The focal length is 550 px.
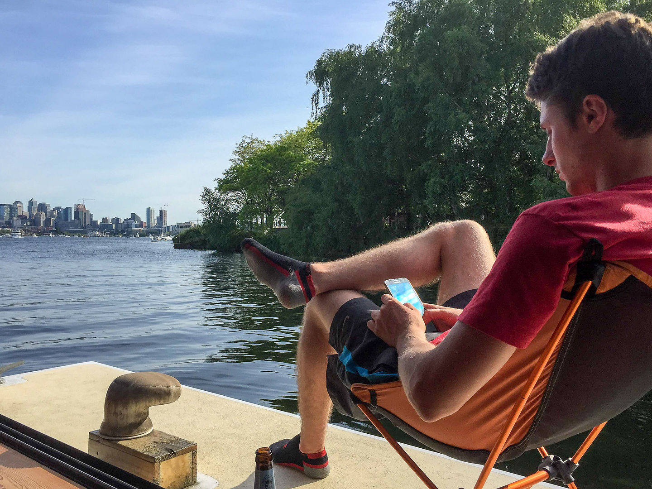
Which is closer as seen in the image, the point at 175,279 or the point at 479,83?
the point at 479,83

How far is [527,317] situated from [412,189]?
19847 mm

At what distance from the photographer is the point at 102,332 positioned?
9180mm

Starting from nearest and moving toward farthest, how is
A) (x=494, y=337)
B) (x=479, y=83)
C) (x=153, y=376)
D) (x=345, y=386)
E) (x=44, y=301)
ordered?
(x=494, y=337)
(x=345, y=386)
(x=153, y=376)
(x=44, y=301)
(x=479, y=83)

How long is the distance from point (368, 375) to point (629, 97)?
811mm

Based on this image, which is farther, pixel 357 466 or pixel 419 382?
pixel 357 466

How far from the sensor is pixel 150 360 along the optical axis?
689cm

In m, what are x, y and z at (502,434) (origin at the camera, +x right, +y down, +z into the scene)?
(0.38, 0.41, 1.18)

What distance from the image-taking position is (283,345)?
7938 millimetres

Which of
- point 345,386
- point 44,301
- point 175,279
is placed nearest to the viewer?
point 345,386

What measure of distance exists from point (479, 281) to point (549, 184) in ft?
49.1

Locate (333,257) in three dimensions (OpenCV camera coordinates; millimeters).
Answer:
(332, 633, 26281)

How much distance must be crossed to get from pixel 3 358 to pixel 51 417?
4958 millimetres

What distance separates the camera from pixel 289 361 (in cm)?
687

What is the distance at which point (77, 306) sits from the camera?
12.8 metres

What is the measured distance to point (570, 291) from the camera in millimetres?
992

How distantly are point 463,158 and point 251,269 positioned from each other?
1746 centimetres

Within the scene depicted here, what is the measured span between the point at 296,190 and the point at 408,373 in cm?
3239

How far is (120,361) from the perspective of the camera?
6879 millimetres

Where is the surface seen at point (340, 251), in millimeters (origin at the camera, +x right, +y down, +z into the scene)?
(688, 307, 25922)

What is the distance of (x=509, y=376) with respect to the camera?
1179 millimetres

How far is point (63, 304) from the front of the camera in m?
13.3

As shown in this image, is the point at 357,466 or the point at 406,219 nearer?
the point at 357,466
